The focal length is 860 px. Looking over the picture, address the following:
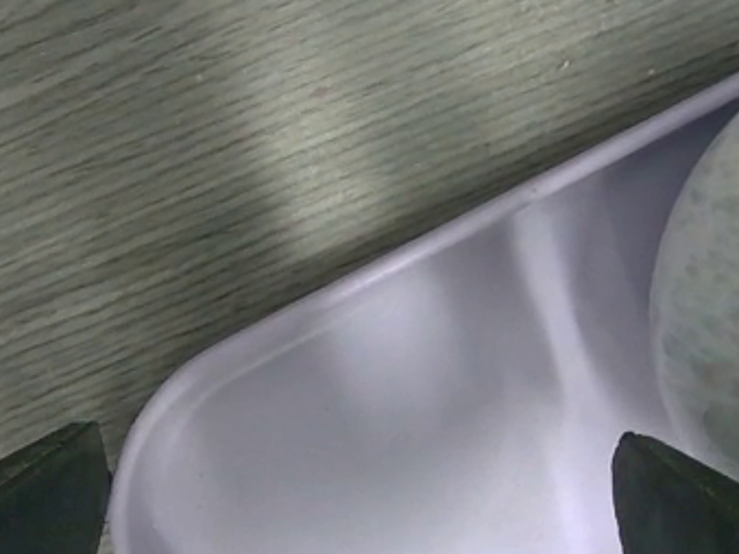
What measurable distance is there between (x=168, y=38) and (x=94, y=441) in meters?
0.07

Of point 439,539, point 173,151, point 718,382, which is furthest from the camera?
point 439,539

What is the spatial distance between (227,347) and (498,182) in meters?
0.06

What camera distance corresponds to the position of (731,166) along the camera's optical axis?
0.13 metres

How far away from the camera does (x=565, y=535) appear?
18.5 cm

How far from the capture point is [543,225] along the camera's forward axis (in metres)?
0.17

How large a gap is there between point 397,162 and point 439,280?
24mm

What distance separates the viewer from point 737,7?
0.557ft

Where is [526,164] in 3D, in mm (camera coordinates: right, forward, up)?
(30, 167, 21)

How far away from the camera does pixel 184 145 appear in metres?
0.15

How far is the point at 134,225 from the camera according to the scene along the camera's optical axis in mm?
153

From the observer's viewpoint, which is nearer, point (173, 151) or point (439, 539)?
point (173, 151)

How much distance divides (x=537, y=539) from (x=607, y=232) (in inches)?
2.69

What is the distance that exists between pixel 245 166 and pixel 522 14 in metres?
0.06

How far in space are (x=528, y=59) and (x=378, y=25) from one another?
29mm

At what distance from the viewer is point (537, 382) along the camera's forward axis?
17.5 cm

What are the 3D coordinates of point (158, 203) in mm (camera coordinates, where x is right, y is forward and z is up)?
(-37, 153, 13)

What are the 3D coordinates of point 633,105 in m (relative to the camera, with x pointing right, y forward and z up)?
(0.051, 0.169, 0.033)

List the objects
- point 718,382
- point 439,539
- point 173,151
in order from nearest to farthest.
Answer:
point 718,382, point 173,151, point 439,539

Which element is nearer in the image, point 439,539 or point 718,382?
point 718,382

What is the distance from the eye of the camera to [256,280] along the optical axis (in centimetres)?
15.9

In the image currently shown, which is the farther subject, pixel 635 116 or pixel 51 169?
pixel 635 116

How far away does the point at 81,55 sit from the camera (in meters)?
0.14
